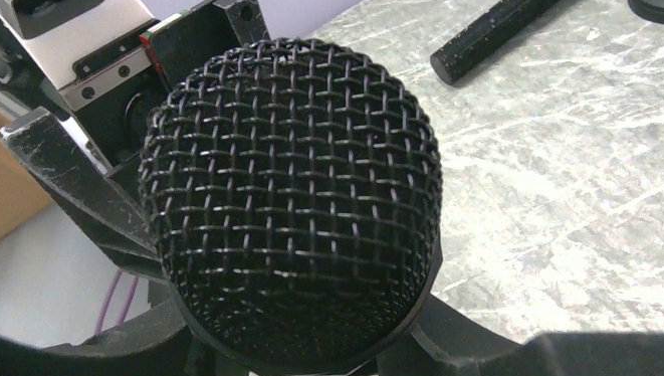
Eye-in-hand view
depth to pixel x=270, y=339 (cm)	7.0
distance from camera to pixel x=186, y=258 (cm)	6.7
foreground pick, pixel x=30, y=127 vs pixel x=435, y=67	pixel x=30, y=127
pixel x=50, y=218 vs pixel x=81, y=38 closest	pixel x=81, y=38
